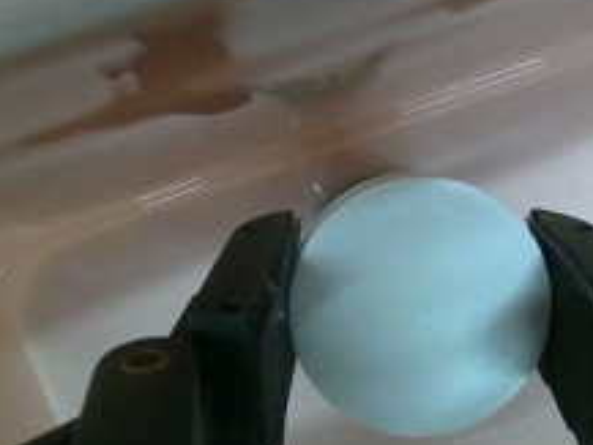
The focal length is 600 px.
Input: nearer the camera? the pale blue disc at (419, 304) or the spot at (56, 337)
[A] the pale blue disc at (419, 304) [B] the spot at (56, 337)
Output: A
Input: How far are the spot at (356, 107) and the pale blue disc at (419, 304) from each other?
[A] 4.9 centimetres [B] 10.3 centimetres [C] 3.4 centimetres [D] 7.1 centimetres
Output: D
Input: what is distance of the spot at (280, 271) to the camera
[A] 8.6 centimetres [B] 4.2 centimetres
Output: A
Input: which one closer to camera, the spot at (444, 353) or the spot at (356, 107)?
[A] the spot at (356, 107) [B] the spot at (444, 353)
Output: B
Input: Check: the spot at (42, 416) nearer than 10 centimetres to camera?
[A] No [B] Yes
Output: A
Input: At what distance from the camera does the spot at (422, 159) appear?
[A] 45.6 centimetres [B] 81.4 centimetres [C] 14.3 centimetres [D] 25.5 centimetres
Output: C
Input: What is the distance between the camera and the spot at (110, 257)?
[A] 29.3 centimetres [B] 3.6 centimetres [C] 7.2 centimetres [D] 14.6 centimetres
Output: D
